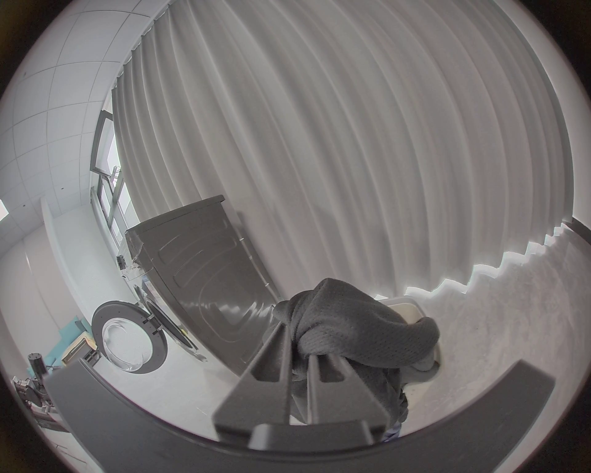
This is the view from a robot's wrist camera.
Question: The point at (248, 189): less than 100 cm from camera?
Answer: Yes

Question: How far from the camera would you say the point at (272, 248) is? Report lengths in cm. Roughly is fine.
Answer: Approximately 85 cm

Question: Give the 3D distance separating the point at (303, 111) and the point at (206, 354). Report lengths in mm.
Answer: Approximately 939 mm

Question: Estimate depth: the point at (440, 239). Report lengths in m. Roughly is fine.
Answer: Approximately 0.54 m

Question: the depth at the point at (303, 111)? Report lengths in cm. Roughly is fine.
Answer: Approximately 50 cm

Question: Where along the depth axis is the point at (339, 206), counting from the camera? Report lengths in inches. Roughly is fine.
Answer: Approximately 24 in

